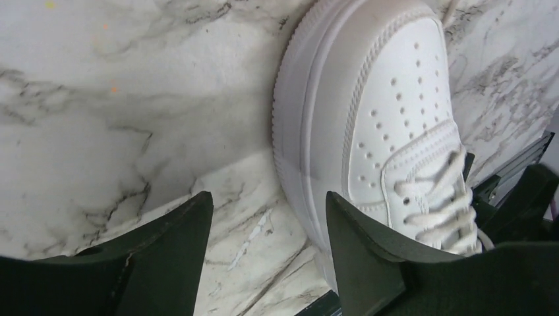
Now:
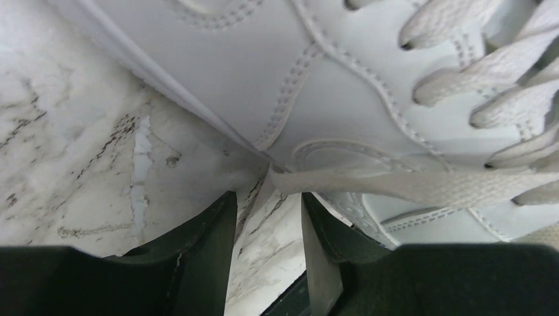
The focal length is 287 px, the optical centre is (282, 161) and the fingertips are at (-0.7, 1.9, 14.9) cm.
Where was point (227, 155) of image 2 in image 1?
[290, 235]
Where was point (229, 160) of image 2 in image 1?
[289, 238]
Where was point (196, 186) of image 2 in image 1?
[268, 249]
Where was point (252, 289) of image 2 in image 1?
out of view
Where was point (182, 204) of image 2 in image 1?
[257, 257]
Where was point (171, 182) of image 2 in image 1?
[261, 244]
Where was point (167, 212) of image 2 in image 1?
[248, 261]
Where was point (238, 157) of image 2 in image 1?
[294, 237]
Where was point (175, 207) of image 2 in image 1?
[253, 258]
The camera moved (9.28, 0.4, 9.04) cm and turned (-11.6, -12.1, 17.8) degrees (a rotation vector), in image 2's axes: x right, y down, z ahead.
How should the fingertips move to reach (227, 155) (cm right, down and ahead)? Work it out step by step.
Match in image 1: (290, 235)
Lens distortion: small
Corrected for the turn = (290, 235) rotated by (11.6, 12.1, -17.8) degrees = (364, 162)
Disparity in x = 364 - 227 = 137 px
Pixels from centre = 364 - 282 = 82 px
Depth = (focal length × move right - pixels from centre × move ahead) / disparity = (287 × 9.28 - 82 × 9.04) / 137 = (2663.36 - 741.28) / 137 = 1922.08 / 137 = 14.0 cm
Right of the camera = (x - centre x) × depth / focal length = (227 - 282) × 14.0 / 287 = -2.7 cm
Down from the camera = (y - centre y) × depth / focal length = (155 - 161) × 14.0 / 287 = -0.3 cm
From the fingertips = (right, down, depth) - fingertips = (-2.7, -0.3, 14.0) - (-0.7, 1.9, 14.9) = (-2.0, -2.2, -0.9) cm
Between the fingers? no
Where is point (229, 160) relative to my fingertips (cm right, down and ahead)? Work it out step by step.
Match in image 1: (289, 238)
Lens distortion: small
Corrected for the turn = (289, 238) rotated by (11.6, 12.1, -17.8) degrees = (364, 165)
Disparity in x = 364 - 229 = 135 px
Pixels from centre = 364 - 282 = 82 px
Depth = (focal length × move right - pixels from centre × move ahead) / disparity = (287 × 9.28 - 82 × 9.04) / 135 = (2663.36 - 741.28) / 135 = 1922.08 / 135 = 14.2 cm
Right of the camera = (x - centre x) × depth / focal length = (229 - 282) × 14.2 / 287 = -2.6 cm
Down from the camera = (y - centre y) × depth / focal length = (160 - 161) × 14.2 / 287 = 0.0 cm
From the fingertips = (right, down, depth) - fingertips = (-2.6, 0.0, 14.2) - (-0.7, 1.9, 14.9) = (-1.9, -1.9, -0.7) cm
Between the fingers? maybe
